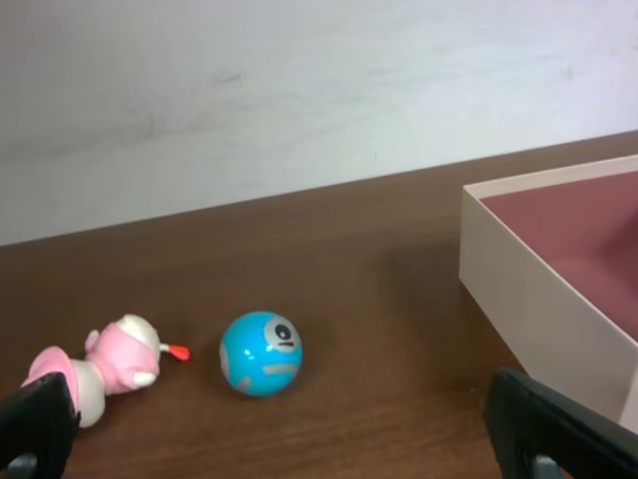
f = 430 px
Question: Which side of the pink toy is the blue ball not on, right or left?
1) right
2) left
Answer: 2) left

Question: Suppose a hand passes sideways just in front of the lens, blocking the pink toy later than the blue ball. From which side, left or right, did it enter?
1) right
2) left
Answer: 1) right

